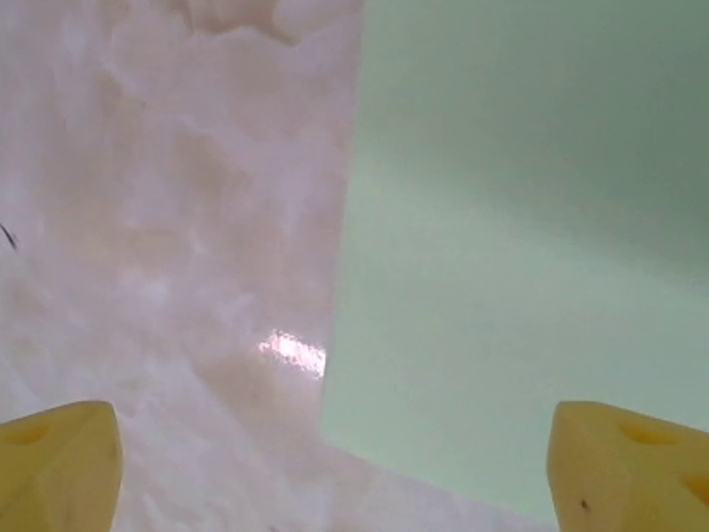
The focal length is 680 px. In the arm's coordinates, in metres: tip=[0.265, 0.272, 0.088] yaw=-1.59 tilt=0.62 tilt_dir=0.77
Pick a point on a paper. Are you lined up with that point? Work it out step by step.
Paper: pixel (591, 102)
Spot straight below the gripper: (484, 312)
Error right in the picture ≈ 0.025 m
Error up in the picture ≈ 0.050 m
Picture right, in the arm's axes = (cos(yaw), sin(yaw)) = (cos(-1.59), sin(-1.59)) = (-0.019, -1.000)
Picture up, in the arm's axes = (-sin(yaw), cos(yaw)) = (1.000, -0.019)
Move = error right × picture right + error up × picture up = 0.025 × (-0.019, -1.000) + 0.050 × (1.000, -0.019) = (0.050, -0.026) m
New position = tip + move = (0.265, 0.272) + (0.050, -0.026) = (0.315, 0.246) m
Distance to move = √(0.050² + (-0.026)²) = 0.056 m
Lined up (within 0.02 m)? 0.056 ≥ 0.02, so no
